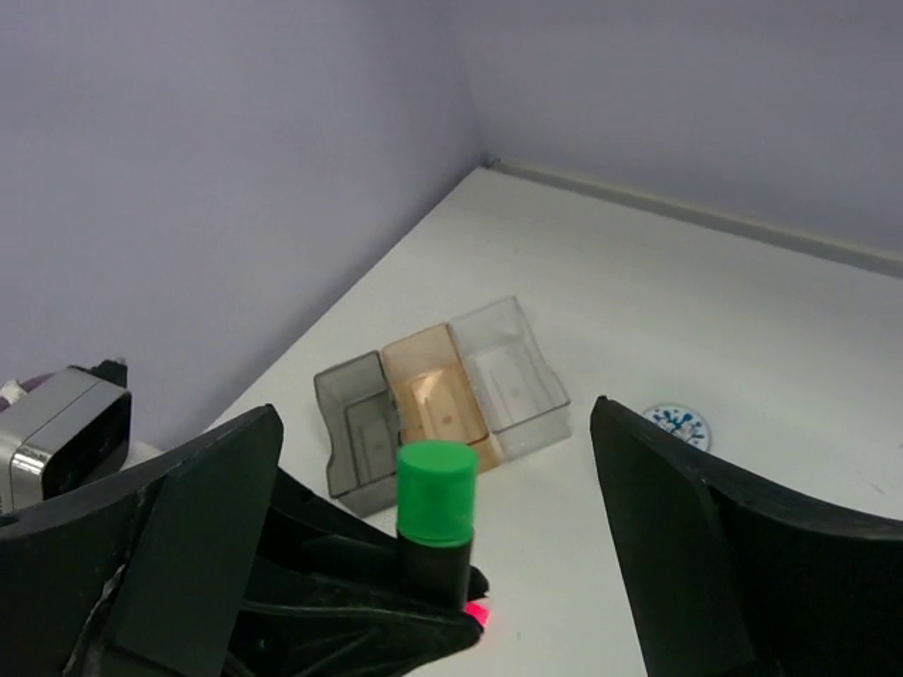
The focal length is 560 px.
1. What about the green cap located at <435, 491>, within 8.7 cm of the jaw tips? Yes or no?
yes
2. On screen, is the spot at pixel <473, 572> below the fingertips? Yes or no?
yes
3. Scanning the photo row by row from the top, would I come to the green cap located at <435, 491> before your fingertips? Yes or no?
no
